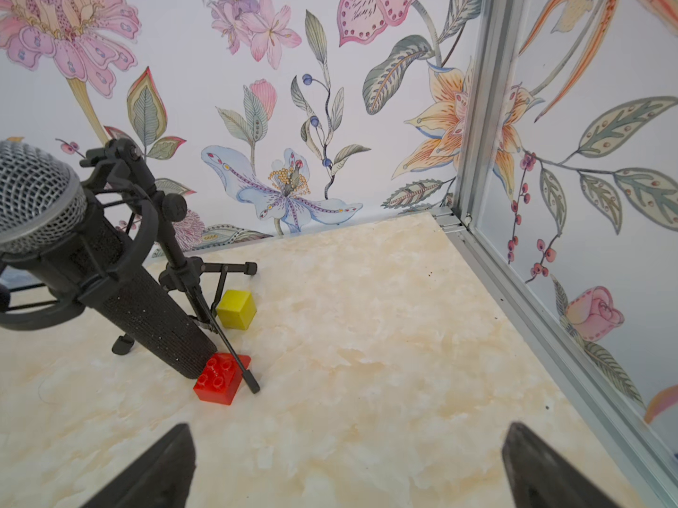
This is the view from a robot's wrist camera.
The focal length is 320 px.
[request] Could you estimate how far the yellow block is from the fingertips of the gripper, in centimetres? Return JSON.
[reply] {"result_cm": 27.4}
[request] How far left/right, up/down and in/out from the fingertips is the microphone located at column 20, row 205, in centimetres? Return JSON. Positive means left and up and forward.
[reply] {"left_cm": 15.0, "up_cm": 4.6, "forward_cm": 7.6}
